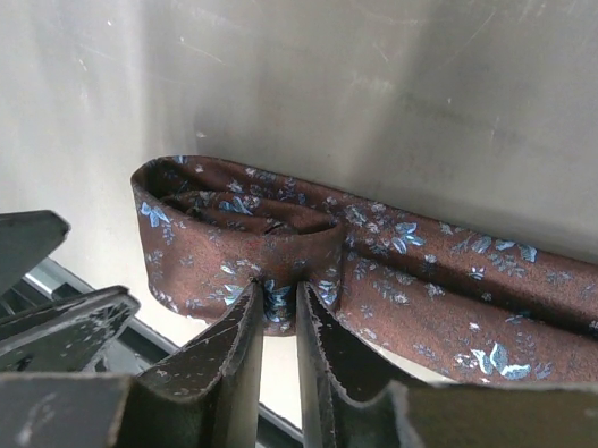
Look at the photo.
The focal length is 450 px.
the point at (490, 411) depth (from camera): 32 mm
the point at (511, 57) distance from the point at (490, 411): 93 mm
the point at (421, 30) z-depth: 109 mm
